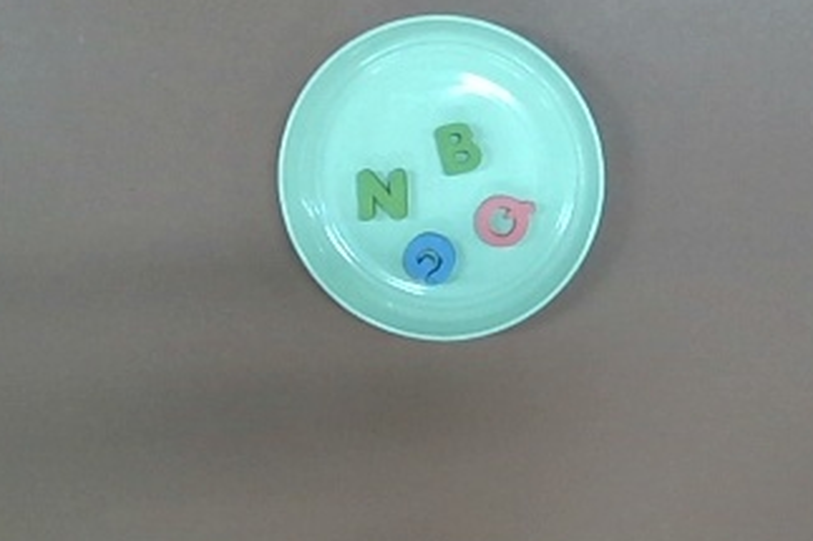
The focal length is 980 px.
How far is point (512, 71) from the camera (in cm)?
60.0
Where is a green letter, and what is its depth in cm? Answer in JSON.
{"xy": [373, 195], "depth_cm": 61.4}
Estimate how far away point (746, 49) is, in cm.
60.1
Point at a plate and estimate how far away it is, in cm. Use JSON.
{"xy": [441, 169], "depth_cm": 61.3}
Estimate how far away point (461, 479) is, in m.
0.650
